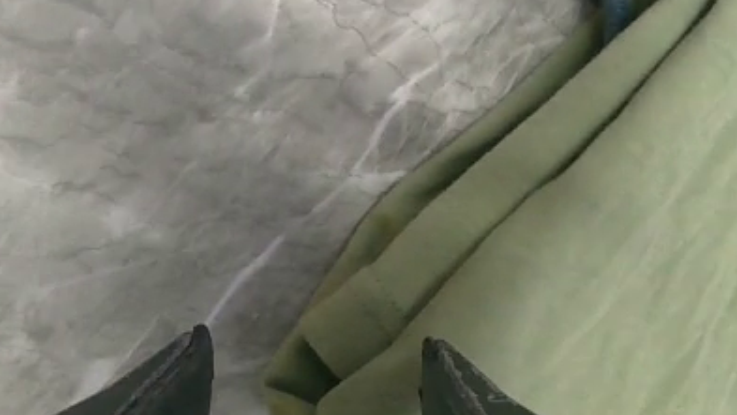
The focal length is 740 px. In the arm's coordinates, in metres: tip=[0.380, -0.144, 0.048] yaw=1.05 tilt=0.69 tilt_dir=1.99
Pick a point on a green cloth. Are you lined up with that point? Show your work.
Green cloth: at (681, 245)
Spot straight below the gripper: (257, 291)
Gap right in the picture ≈ 0.104 m
Gap up in the picture ≈ 0.008 m
Picture right, in the arm's axes = (cos(yaw), sin(yaw)) = (cos(1.05), sin(1.05)) = (0.498, 0.867)
Picture up, in the arm's axes = (-sin(yaw), cos(yaw)) = (-0.867, 0.498)
Move = gap right · picture right + gap up · picture up = 0.104 · (0.498, 0.867) + 0.008 · (-0.867, 0.498) = (0.045, 0.094) m
New position = tip + move = (0.380, -0.144) + (0.045, 0.094) = (0.425, -0.050) m
Length of the move = √(0.045² + 0.094²) = 0.104 m
Lined up (within 0.02 m)? 0.104 ≥ 0.02, so no
